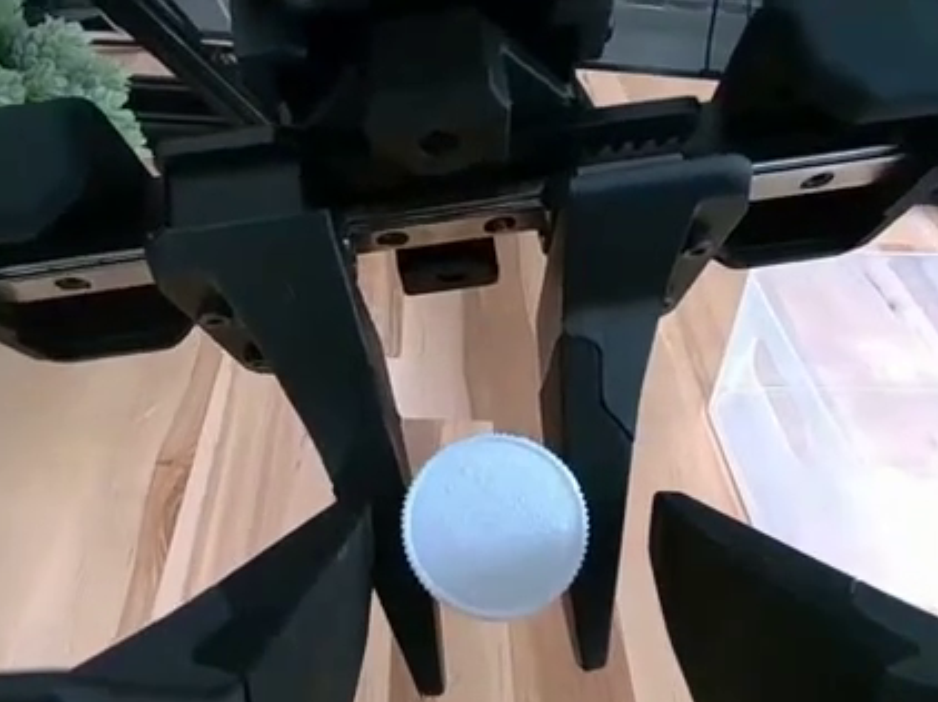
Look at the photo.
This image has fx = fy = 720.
How wide is the white cap seen at (496,512), for grasping purposes (centimeters)? Just the number. 2.6
